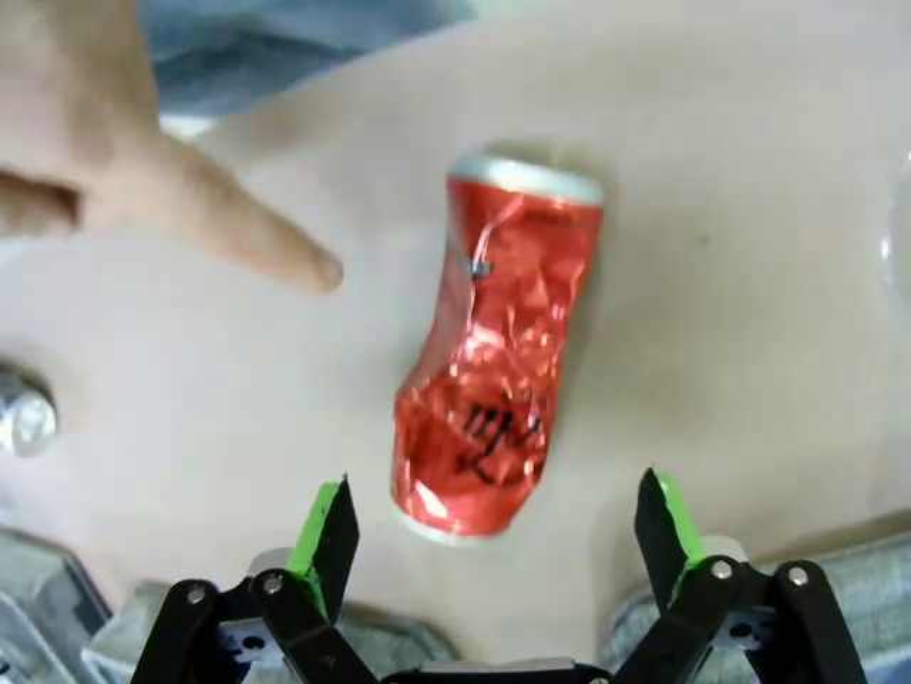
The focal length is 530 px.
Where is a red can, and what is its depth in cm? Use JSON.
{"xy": [497, 356], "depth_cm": 15.6}
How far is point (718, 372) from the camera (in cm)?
18.6
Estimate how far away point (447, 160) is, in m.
0.186
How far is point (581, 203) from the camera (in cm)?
13.9
